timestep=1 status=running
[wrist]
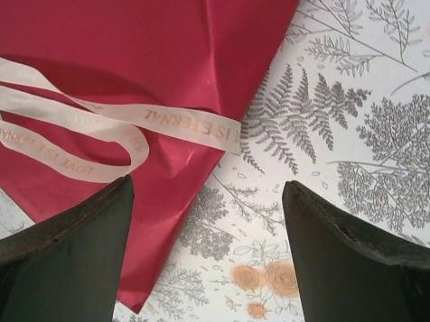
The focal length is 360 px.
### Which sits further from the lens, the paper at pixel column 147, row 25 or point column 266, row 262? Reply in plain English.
Point column 266, row 262 is further away.

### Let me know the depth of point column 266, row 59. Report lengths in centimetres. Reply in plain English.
Approximately 25.9 cm.

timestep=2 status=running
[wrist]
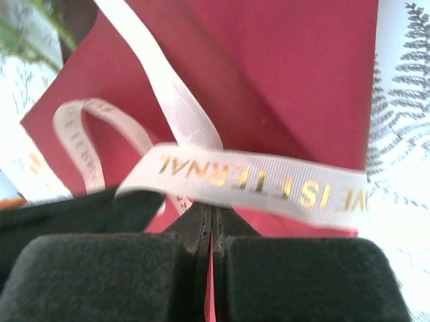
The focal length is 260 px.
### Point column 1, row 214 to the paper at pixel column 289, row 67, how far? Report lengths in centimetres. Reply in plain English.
Approximately 14.6 cm.

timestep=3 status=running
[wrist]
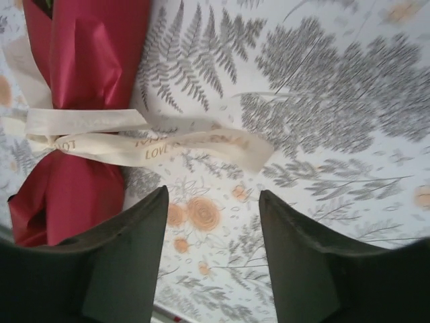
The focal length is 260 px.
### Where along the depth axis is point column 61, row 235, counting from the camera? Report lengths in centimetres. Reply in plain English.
About 26.7 cm from the camera.

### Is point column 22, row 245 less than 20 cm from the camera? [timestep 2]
yes

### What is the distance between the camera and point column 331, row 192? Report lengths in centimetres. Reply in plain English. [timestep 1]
Approximately 29.8 cm.

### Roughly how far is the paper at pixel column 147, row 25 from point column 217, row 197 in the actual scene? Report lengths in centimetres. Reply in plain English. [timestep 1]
Estimated: 17.2 cm.

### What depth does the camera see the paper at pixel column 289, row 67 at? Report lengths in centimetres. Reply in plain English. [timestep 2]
Somewhere near 11.5 cm.

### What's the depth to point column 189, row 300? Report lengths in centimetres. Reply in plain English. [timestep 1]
It's about 41.4 cm away.

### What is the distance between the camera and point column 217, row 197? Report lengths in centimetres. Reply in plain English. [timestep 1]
The depth is 35.1 cm.

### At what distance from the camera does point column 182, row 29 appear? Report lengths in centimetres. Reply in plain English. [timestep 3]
24.3 cm from the camera.

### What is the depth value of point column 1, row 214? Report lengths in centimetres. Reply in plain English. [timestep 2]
That's 12.0 cm.

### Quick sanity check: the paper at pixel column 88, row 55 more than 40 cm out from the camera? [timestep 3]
no

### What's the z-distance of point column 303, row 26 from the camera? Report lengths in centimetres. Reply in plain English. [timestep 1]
Roughly 26.5 cm from the viewpoint.

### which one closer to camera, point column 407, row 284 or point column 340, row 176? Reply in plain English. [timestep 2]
The nearer one is point column 340, row 176.

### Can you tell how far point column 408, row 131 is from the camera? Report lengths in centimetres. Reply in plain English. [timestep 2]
That's 11.9 cm.

